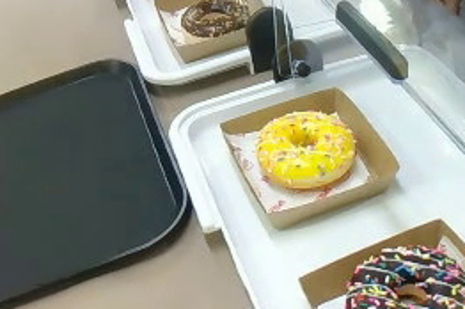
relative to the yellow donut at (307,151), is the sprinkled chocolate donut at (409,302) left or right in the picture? right
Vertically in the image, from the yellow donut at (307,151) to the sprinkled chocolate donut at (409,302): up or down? down
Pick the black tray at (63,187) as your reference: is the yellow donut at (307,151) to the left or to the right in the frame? right
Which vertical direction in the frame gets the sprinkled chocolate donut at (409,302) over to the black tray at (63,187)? up
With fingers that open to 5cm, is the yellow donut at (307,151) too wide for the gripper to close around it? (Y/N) Y
